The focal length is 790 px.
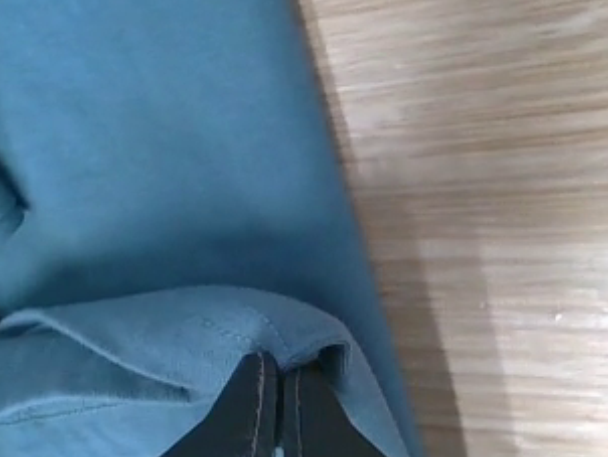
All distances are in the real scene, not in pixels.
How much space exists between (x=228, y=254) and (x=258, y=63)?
0.142 feet

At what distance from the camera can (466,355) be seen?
0.170 m

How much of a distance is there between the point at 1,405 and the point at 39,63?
0.081 metres

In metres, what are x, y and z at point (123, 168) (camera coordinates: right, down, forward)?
(-0.040, -0.013, 0.175)

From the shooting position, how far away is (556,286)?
153 millimetres

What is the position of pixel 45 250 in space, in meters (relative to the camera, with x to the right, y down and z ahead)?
(-0.064, 0.006, 0.194)

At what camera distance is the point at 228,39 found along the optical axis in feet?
0.502

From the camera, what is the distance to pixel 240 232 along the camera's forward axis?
6.70 inches

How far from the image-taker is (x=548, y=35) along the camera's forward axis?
132 millimetres

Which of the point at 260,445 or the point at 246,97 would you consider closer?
the point at 260,445

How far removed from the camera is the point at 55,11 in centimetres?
16.5

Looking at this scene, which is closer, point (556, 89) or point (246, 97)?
point (556, 89)

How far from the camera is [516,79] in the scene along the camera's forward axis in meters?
0.138

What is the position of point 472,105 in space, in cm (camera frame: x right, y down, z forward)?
(3.0, -2.2, 14.3)

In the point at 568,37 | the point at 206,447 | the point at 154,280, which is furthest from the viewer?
the point at 154,280

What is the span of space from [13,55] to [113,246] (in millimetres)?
47

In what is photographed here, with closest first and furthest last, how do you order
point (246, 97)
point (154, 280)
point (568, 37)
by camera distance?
point (568, 37) < point (246, 97) < point (154, 280)

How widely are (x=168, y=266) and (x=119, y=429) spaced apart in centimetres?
4.1

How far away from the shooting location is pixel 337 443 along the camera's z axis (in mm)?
95

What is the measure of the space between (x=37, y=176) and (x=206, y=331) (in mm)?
64

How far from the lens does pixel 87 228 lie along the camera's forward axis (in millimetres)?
186

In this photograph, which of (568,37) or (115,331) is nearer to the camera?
(568,37)

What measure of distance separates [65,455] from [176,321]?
0.067m
